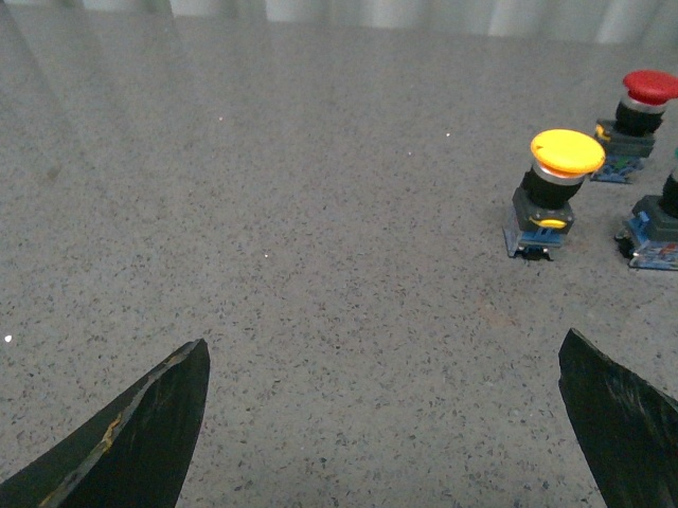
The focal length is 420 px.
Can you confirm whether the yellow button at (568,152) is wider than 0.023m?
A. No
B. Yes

B

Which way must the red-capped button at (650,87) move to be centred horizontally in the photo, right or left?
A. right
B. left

B

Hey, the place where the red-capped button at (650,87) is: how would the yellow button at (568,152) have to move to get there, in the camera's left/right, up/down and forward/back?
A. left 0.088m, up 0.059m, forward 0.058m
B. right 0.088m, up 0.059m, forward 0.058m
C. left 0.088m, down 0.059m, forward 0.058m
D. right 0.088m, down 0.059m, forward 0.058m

B

